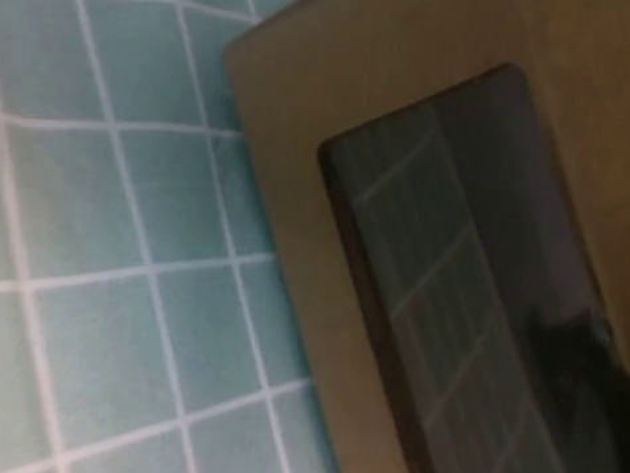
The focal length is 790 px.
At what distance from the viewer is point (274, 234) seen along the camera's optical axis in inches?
11.67

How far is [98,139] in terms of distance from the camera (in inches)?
10.37

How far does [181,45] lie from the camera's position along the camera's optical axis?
12.12 inches

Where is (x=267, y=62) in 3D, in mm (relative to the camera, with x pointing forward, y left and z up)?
(286, 17, 61)

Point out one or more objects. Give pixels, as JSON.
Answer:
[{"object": "window", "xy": [472, 319]}]

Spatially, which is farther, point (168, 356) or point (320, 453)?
point (320, 453)

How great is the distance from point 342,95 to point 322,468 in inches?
5.33

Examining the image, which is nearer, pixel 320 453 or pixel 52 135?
pixel 52 135

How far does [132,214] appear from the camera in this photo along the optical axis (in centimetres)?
26.4

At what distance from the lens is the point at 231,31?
1.091 ft

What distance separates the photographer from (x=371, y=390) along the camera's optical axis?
274 millimetres

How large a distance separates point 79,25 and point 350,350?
143 mm

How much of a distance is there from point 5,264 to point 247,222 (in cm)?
10.0

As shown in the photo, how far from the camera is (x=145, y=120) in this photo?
0.282 meters

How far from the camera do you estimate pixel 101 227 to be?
0.253 m

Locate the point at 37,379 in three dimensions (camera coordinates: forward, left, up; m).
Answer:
(0.220, 0.076, -0.040)

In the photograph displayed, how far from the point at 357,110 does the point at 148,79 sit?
79 mm
